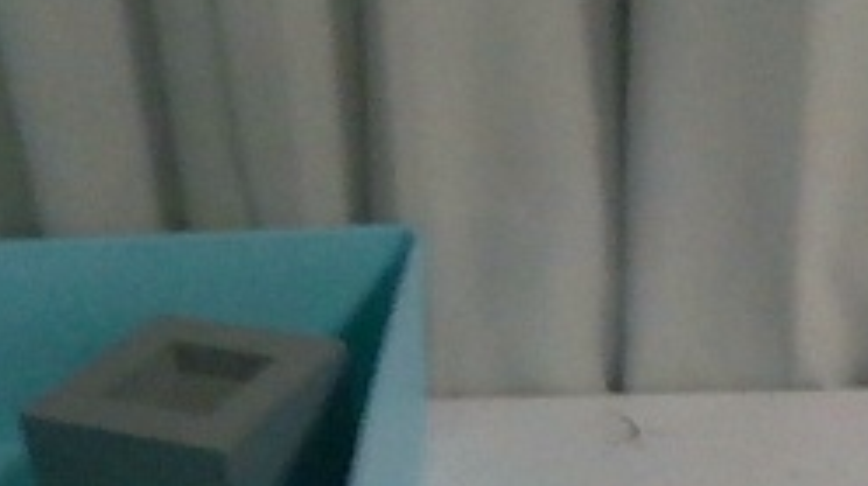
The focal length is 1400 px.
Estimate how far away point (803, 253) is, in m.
0.641
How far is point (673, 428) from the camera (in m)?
0.660
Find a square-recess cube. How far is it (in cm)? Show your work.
Pixel: (180, 431)
Edge pixels: (26, 423), (316, 423)
Apparent size = 316 − 26 = 290 px
Real size ≈ 10.5 cm
Distance from the camera = focal length × real size / apparent size = 1400 × 10.5 / 290 = 50.7 cm
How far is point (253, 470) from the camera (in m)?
0.506
